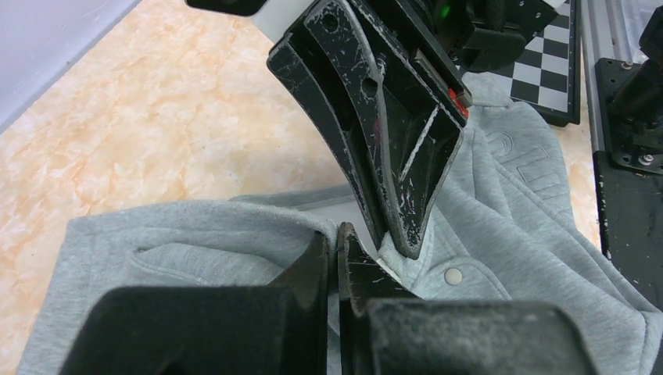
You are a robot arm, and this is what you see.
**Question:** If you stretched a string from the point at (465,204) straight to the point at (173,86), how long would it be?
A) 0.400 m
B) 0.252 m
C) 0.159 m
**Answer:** A

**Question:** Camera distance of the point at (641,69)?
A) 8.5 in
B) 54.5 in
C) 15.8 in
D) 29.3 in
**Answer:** C

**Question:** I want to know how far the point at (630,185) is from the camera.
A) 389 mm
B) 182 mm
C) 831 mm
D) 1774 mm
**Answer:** A

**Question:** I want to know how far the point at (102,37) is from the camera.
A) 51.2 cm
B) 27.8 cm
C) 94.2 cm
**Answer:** A

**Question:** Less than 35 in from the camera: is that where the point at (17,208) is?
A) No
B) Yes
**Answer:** B

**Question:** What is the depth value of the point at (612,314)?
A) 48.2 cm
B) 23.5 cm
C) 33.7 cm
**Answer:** B

